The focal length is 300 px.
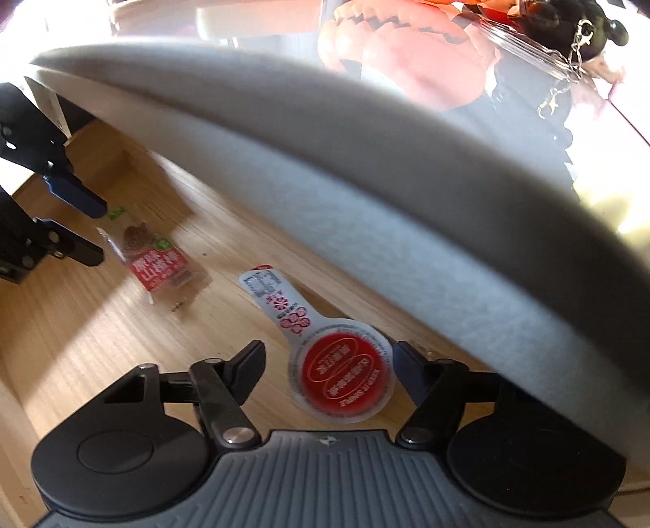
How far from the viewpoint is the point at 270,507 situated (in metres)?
0.037
